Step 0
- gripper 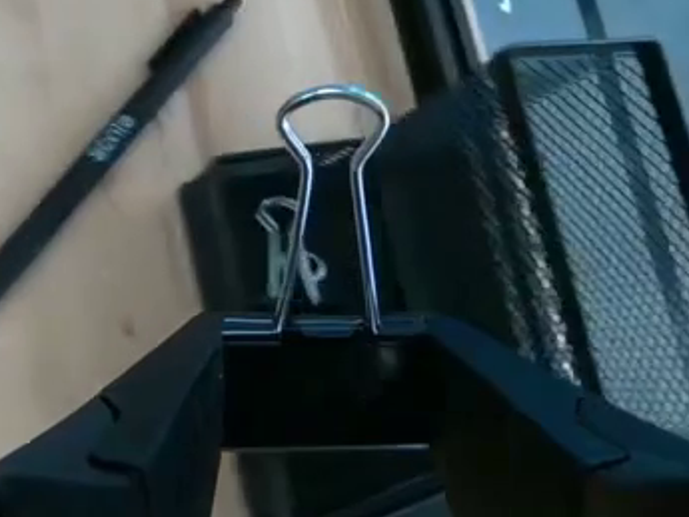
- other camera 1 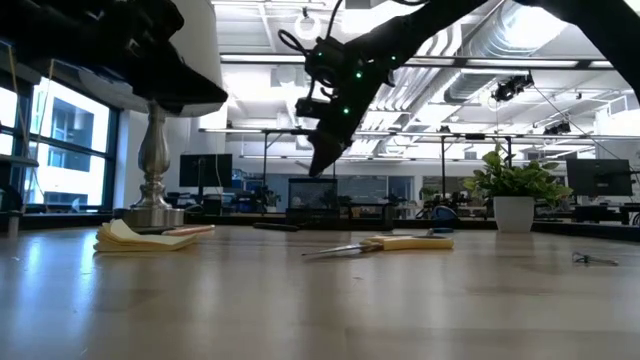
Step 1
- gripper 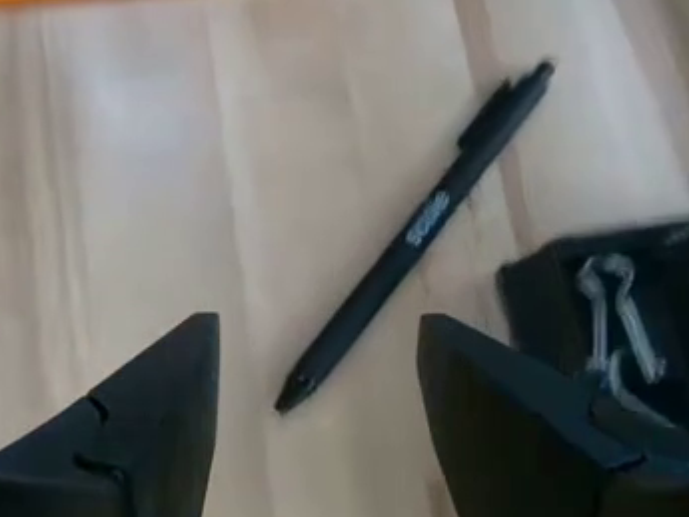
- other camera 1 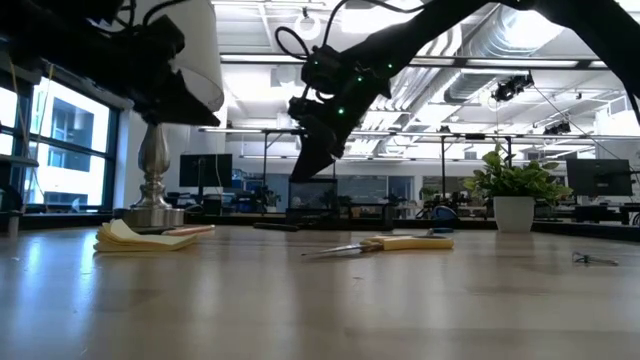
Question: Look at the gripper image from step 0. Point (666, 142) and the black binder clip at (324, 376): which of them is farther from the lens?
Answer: point (666, 142)

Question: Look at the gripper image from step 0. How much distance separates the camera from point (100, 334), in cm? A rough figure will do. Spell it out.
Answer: nineteen centimetres

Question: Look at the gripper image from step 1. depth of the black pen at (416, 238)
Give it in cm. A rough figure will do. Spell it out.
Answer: twenty centimetres

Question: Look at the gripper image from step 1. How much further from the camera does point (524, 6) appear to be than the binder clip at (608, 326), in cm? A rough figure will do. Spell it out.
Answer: four centimetres

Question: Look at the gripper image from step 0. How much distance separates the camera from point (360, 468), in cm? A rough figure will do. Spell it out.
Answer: nineteen centimetres

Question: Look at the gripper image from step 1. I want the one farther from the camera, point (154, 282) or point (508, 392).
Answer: point (154, 282)

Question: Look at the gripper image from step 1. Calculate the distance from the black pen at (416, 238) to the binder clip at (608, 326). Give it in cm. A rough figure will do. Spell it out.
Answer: six centimetres

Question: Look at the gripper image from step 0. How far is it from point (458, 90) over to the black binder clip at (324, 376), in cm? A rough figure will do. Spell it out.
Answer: ten centimetres

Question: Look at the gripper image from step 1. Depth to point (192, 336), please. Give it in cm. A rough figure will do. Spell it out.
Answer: nine centimetres

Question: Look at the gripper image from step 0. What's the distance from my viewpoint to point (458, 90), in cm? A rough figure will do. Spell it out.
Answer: seventeen centimetres

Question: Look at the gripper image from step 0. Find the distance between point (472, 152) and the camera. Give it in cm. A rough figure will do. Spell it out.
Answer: seventeen centimetres

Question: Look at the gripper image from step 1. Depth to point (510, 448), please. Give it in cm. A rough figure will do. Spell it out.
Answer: eight centimetres

